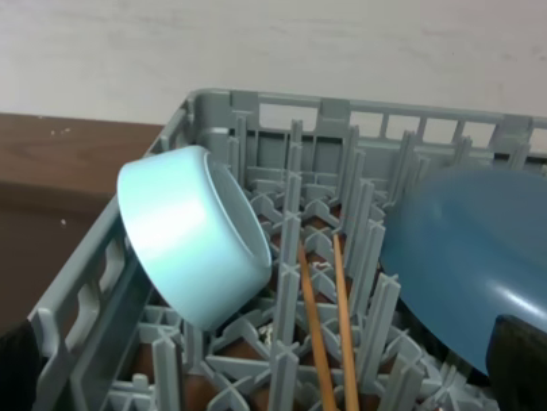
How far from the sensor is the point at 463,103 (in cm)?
58.9

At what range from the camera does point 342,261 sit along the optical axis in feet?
1.172

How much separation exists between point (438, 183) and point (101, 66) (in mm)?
472

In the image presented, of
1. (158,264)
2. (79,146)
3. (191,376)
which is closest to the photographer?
(158,264)

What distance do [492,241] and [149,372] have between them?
217 millimetres

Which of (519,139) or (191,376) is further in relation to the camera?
(519,139)

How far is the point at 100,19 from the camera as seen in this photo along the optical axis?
54.9 cm

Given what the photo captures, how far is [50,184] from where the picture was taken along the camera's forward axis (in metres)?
0.462

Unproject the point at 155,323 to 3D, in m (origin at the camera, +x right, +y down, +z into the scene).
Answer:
(-0.078, 0.079, 0.292)

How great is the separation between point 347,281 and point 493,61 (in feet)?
1.280

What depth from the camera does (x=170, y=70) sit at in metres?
0.579

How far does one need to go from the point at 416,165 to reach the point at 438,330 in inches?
10.44

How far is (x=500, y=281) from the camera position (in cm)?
22.8

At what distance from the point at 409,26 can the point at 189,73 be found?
0.948ft

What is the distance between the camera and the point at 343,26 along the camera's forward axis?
546 millimetres

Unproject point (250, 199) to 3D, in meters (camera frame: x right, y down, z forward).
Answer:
(-0.023, -0.006, 0.440)

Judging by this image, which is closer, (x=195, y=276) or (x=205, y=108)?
(x=195, y=276)

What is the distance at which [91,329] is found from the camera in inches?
8.93

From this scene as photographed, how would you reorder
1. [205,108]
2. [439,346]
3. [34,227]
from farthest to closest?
1. [205,108]
2. [34,227]
3. [439,346]

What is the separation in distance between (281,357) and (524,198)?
210 millimetres

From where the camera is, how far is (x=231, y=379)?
273mm

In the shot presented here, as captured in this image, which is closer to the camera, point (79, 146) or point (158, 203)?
point (158, 203)

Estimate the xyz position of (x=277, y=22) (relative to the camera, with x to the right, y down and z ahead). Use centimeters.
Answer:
(0.5, -23.1, 54.5)
